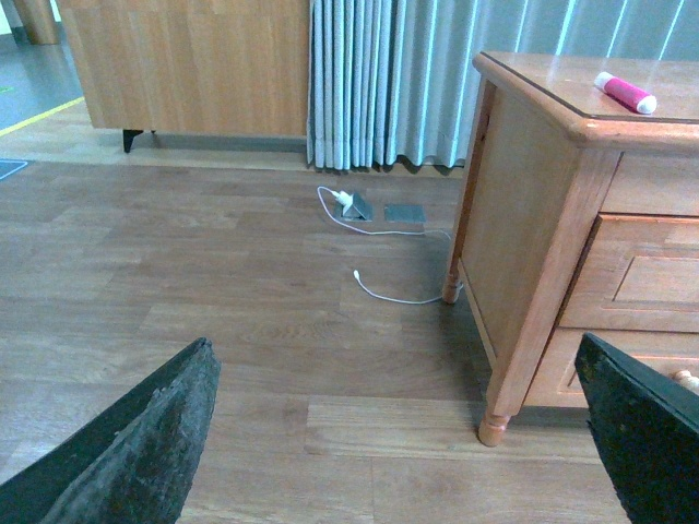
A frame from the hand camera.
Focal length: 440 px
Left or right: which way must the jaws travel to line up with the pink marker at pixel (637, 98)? right
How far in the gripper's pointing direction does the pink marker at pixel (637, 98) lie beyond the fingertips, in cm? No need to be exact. 34 centimeters
